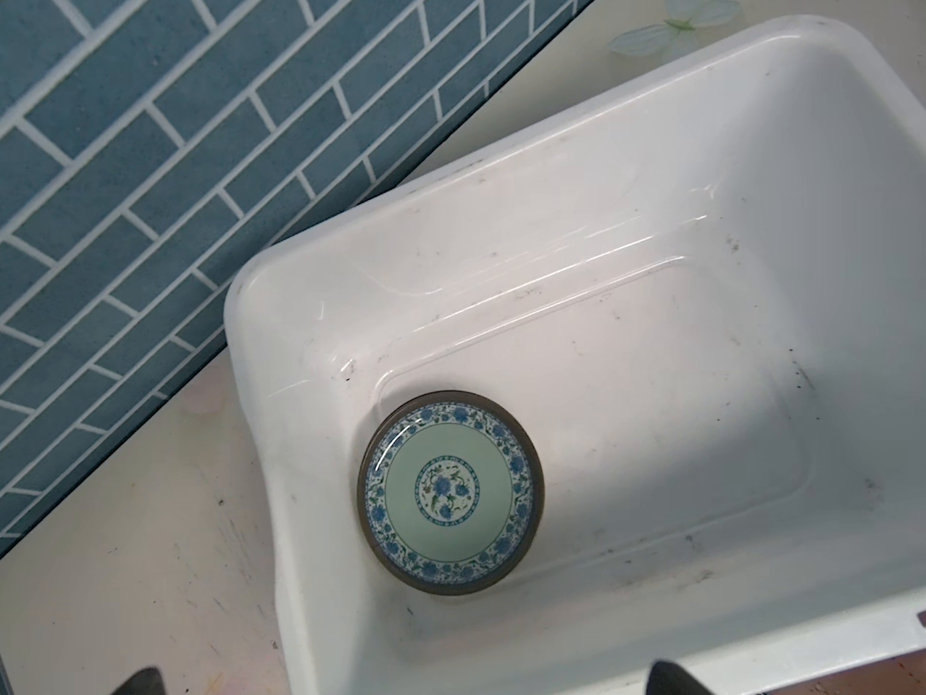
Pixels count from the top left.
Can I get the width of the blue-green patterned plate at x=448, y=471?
Around 15 centimeters across.
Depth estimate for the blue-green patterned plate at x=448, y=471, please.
About 41 centimeters from the camera.
